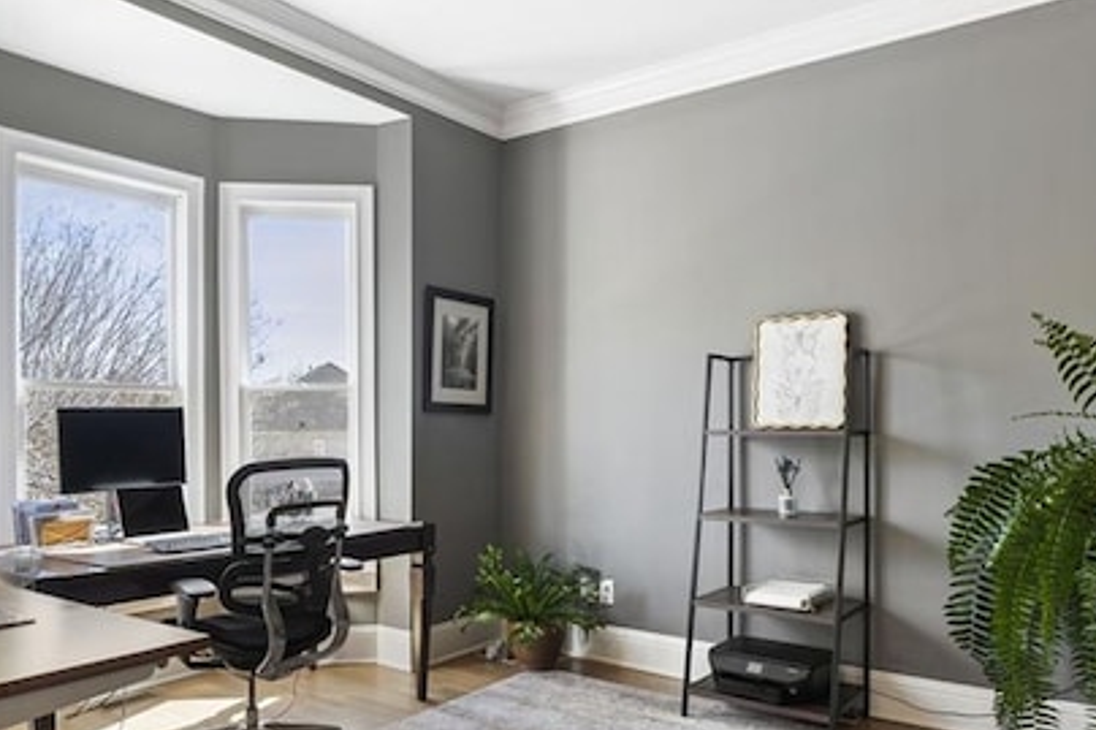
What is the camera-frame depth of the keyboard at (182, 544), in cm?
317.2
